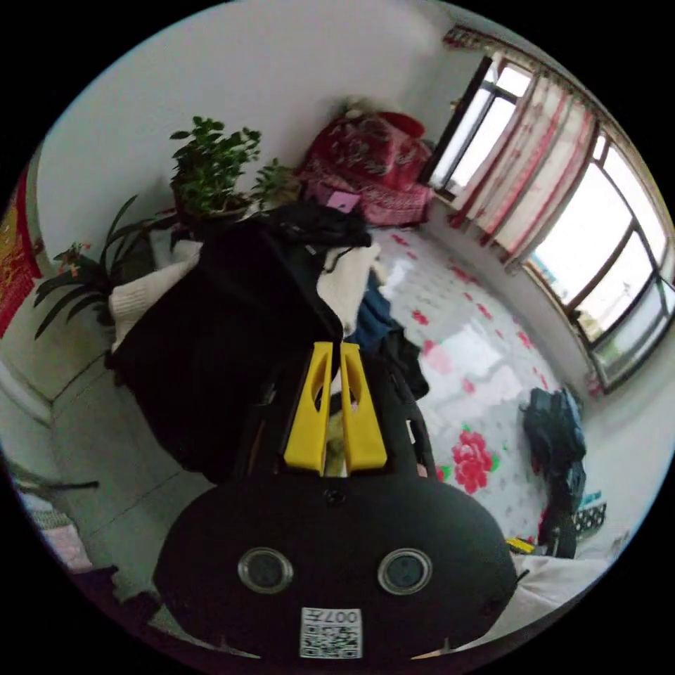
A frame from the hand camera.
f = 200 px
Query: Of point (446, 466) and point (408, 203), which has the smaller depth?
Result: Point (446, 466).
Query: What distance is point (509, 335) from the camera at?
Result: 110 cm.
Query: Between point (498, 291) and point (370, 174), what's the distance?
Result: 145 cm.
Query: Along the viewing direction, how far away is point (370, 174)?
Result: 92 cm.
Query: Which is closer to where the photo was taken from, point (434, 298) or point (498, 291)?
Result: Point (434, 298).
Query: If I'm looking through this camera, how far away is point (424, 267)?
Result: 114 cm.
